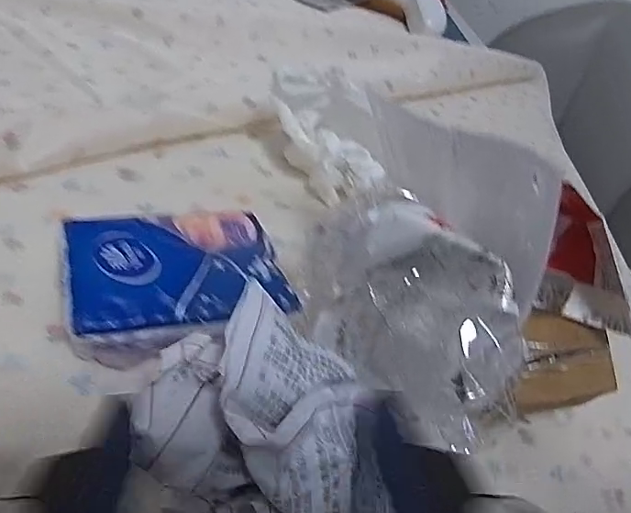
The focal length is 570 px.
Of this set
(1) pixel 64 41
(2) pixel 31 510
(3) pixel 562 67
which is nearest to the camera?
(2) pixel 31 510

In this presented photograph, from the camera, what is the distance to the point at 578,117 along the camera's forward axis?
0.66m

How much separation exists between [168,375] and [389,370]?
0.223ft

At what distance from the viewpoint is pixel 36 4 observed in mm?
321

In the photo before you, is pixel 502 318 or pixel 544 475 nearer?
pixel 502 318

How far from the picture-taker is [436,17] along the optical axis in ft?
1.72

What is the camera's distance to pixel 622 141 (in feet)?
2.06

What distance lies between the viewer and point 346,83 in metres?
0.25

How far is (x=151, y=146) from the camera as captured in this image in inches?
10.01

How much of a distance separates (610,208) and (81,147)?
62.8 cm

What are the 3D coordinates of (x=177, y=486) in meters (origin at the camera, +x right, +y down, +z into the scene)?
(-0.028, 0.048, 0.108)

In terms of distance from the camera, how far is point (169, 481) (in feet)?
0.35

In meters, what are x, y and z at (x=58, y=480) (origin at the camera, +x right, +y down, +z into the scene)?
(-0.042, 0.037, 0.081)

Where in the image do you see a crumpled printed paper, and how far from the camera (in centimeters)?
[269, 447], 11.0 centimeters

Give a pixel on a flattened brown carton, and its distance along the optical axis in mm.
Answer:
(563, 355), 189 mm

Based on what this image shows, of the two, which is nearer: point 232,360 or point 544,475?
point 232,360

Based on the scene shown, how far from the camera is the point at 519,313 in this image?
0.451ft

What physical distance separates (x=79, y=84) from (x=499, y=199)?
0.23 meters

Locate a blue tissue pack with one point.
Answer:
(160,272)

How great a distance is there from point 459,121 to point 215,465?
365 mm
